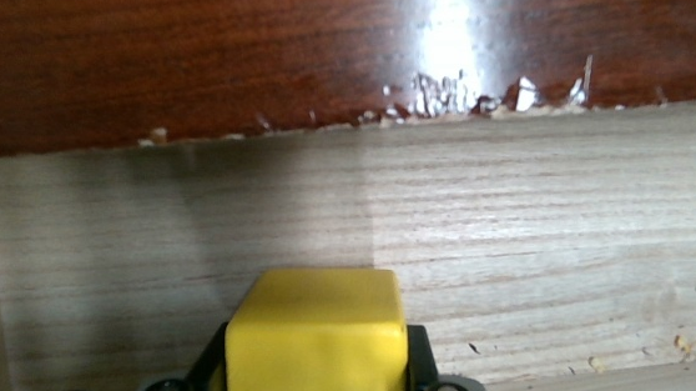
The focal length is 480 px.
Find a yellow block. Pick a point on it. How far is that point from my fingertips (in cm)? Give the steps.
Where the fingertips would meet: at (325, 351), depth ~ 16.4 cm
Yellow block: at (317, 336), depth ~ 13.1 cm
Forward = object depth - fingertip depth = 13.1 - 16.4 = -3.3 cm
Right of the fingertips ~ 0.0 cm
Down from the fingertips ~ -1.6 cm
Total distance = sqrt(forward**2 + right**2 + down**2) = sqrt((-3.3)**2 + 0.0**2 + (-1.6)**2) = 3.7 cm
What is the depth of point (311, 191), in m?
0.185
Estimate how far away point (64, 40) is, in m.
0.094
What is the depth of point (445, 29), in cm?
9.9
